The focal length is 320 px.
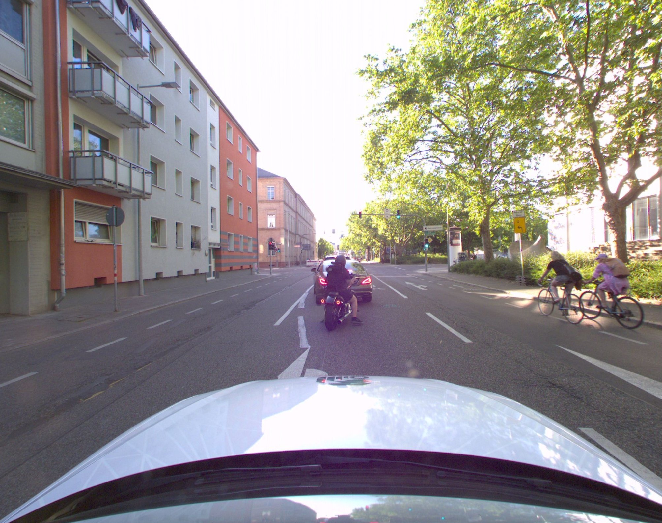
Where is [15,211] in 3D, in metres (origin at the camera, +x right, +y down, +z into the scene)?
(-8.76, -1.38, 9.09)

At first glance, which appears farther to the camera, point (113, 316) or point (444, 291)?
point (444, 291)

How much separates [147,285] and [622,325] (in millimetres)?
16370

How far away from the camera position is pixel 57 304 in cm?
979

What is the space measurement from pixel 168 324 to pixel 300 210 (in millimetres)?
60194

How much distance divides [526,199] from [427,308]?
16.0 m

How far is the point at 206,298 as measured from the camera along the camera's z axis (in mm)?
13346

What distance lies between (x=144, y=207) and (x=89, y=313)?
580cm

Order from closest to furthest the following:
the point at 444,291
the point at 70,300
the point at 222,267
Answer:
the point at 70,300
the point at 444,291
the point at 222,267

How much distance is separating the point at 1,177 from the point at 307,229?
69122 millimetres

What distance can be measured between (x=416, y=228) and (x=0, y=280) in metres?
59.9

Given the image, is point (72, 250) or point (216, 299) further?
point (216, 299)

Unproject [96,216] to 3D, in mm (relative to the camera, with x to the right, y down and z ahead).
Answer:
(-8407, -1609, 11635)

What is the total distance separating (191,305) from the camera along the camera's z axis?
1117 cm

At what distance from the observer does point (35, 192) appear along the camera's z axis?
9.24m

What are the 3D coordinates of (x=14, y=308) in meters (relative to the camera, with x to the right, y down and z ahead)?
(-8.76, 1.28, 9.12)

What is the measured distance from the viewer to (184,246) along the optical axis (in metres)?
17.3

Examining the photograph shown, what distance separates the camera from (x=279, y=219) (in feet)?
160

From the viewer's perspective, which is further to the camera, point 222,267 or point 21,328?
point 222,267

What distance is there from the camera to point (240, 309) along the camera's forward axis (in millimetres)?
10126

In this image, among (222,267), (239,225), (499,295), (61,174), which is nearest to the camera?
(61,174)

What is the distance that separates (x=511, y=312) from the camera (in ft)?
27.8

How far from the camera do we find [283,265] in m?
48.7
